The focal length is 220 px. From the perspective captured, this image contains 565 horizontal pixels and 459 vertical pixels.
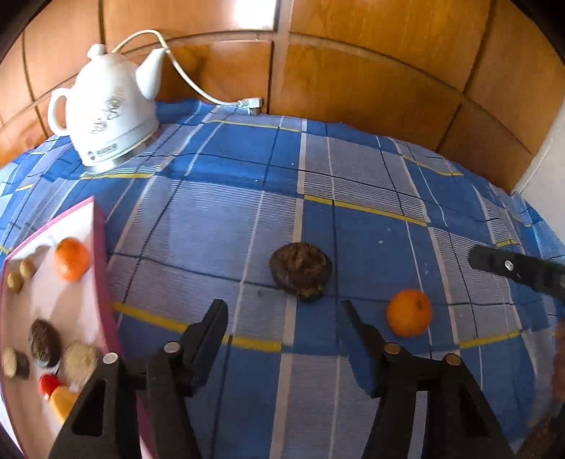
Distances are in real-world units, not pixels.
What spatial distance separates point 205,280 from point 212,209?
0.248 feet

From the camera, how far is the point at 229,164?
0.258m

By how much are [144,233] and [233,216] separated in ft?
0.297

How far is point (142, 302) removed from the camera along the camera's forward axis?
14.4 cm

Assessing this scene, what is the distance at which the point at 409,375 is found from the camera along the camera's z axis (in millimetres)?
54

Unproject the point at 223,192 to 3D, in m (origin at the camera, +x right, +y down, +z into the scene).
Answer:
(-0.062, -0.040, 0.229)

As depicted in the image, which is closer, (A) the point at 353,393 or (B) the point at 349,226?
(A) the point at 353,393

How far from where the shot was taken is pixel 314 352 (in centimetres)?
14.2

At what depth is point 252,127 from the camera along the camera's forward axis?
33.0 centimetres

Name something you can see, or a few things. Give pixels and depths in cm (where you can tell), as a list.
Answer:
- open tablecloth (355, 167): 29.3 cm
- pink-rimmed tray (102, 246): 16.2 cm
- loose orange (409, 313): 13.9 cm
- dark brown fruit (301, 270): 15.8 cm
- white kettle (106, 116)
- wooden wall panels (355, 65): 30.3 cm

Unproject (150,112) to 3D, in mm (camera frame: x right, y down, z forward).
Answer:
(-199, -183, 262)

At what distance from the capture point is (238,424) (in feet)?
0.331

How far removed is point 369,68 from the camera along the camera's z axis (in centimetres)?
30.0

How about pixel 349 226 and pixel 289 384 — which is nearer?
pixel 289 384

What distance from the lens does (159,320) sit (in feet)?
0.454

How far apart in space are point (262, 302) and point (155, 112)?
0.338m

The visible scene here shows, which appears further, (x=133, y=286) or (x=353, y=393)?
(x=133, y=286)

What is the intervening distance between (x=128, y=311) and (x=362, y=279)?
20.2 centimetres
